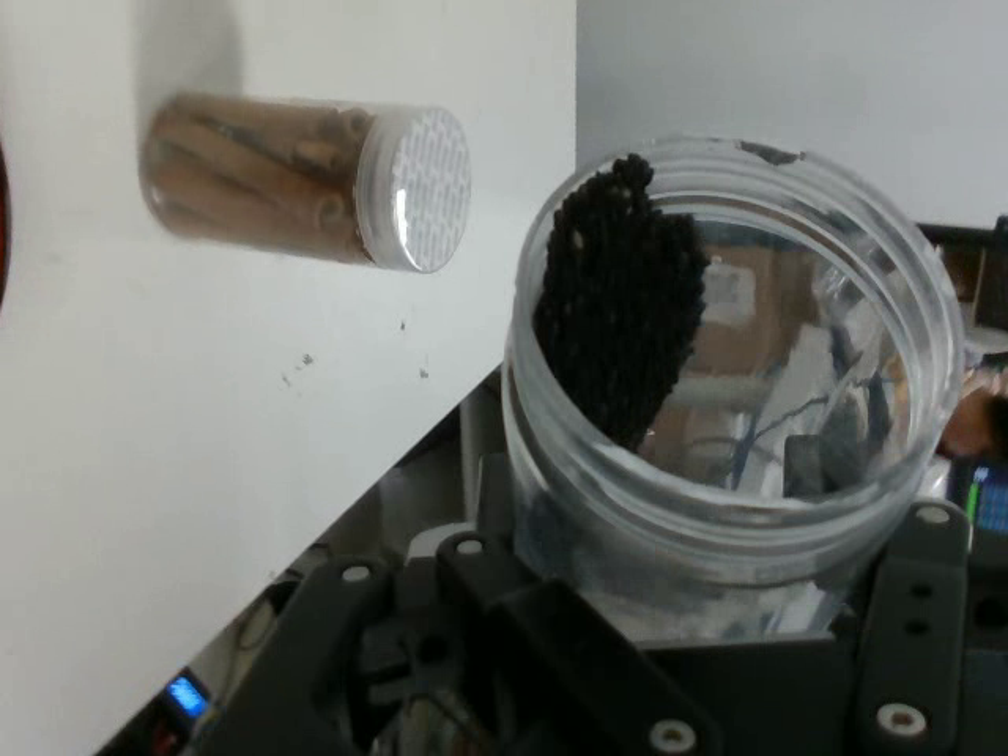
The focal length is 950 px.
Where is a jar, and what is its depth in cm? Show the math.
Location: (348, 181)
Opposite edges: (140, 173), (467, 192)
Apparent span = √((467 − 140)² + (192 − 173)²) = 328 px
True span ≈ 13.2 cm
Depth = focal length × true span ÷ apparent span = 950 × 13.2 ÷ 328 = 38.2 cm
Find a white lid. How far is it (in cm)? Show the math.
Location: (415, 174)
Opposite edges: (413, 109), (413, 270)
Apparent span = 270 − 109 = 161 px
True span ≈ 5.9 cm
Depth = focal length × true span ÷ apparent span = 950 × 5.9 ÷ 161 = 34.8 cm
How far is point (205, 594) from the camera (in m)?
0.464
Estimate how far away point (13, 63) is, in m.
0.331
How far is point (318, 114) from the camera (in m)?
0.366
